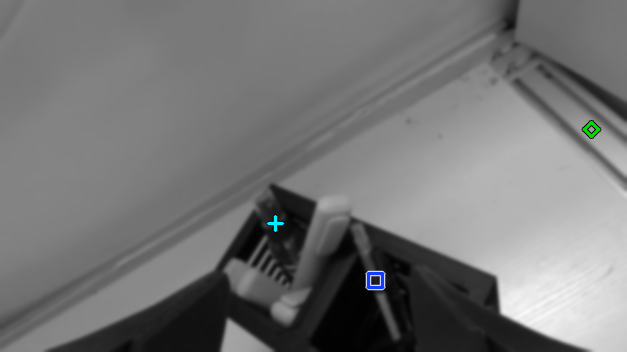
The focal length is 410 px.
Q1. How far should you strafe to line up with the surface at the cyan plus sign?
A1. Should be 1.5 inches left.

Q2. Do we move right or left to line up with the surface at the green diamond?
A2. Right, as far as I can tell.

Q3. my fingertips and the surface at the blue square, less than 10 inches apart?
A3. yes

